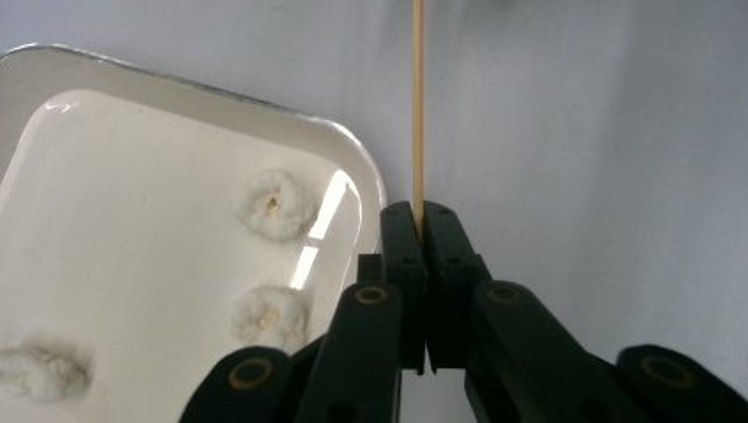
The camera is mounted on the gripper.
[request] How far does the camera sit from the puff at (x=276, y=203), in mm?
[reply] 127 mm
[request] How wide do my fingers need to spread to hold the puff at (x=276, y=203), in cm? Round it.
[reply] 2 cm
